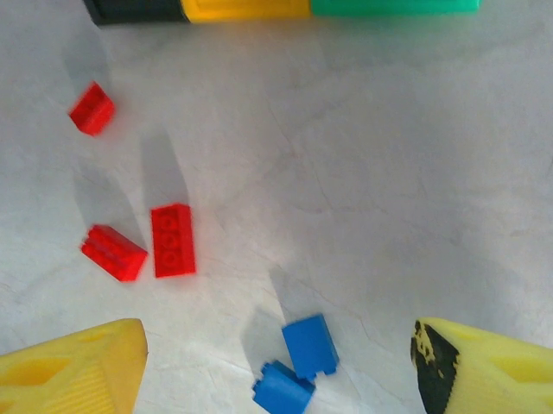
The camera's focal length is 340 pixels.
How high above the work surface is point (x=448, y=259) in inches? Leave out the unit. 0
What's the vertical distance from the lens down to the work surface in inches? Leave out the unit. 11
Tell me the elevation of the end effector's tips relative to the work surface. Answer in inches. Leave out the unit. 7
